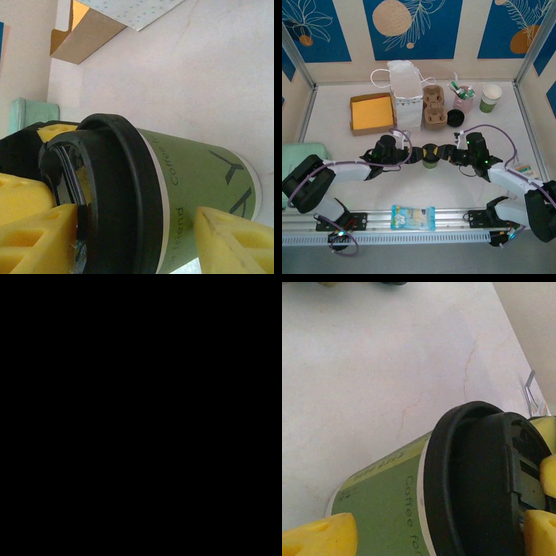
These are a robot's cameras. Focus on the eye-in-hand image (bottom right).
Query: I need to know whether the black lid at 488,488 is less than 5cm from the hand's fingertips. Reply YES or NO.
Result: YES.
